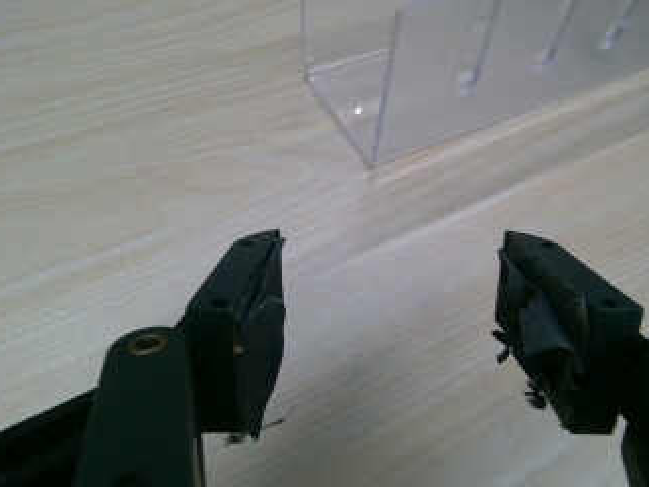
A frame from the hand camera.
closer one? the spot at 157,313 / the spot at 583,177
The spot at 157,313
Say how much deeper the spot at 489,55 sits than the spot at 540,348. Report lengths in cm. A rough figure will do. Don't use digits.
Eight centimetres
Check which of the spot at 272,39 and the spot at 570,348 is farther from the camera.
The spot at 272,39
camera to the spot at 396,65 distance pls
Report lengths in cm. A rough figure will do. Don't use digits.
Fourteen centimetres
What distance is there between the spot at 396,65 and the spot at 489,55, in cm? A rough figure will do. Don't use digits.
Four centimetres
